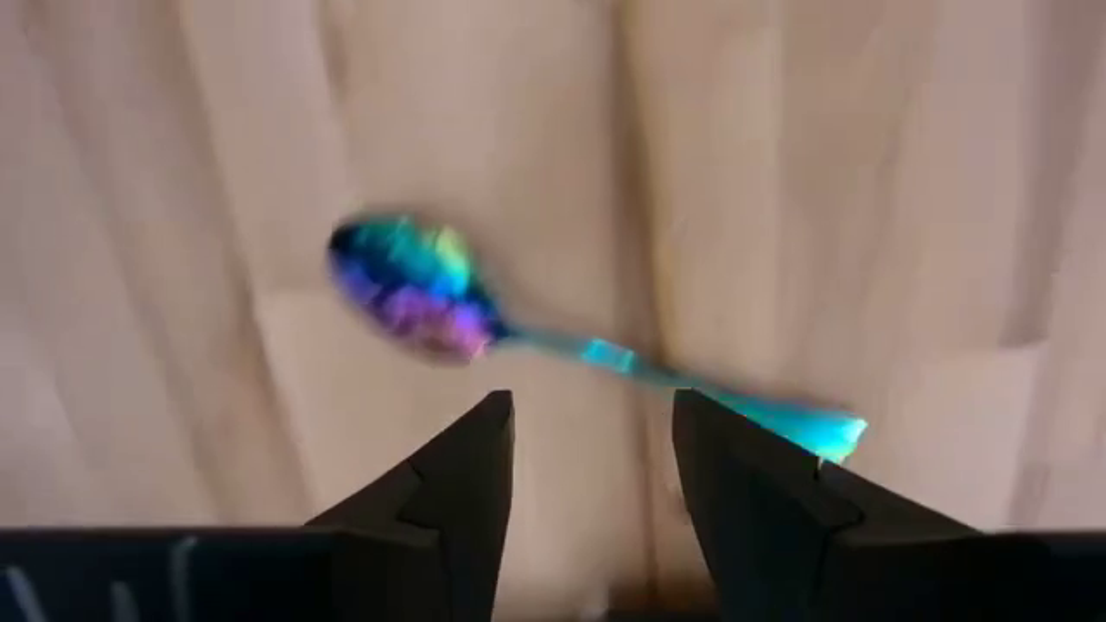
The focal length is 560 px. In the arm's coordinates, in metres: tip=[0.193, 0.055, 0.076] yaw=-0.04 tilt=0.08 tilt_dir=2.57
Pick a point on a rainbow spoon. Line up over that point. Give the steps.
Rainbow spoon: at (571, 344)
Going straight down, the gripper lands at: (597, 287)
Gap right in the image ≈ -0.009 m
Gap up in the image ≈ -0.020 m
Image right, in the arm's axes = (cos(yaw), sin(yaw)) = (cos(-0.04), sin(-0.04)) = (0.999, -0.040)
Image up, in the arm's axes = (-sin(yaw), cos(yaw)) = (0.040, 0.999)
Move = gap right · image right + gap up · image up = -0.009 · (0.999, -0.040) + (-0.020) · (0.040, 0.999) = (-0.010, -0.020) m
Target = tip + move = (0.193, 0.055) + (-0.010, -0.020) = (0.183, 0.035) m
Distance to move = √((-0.010)² + (-0.020)²) = 0.022 m
Lined up already (within 0.02 m)? 0.022 ≥ 0.02, so no
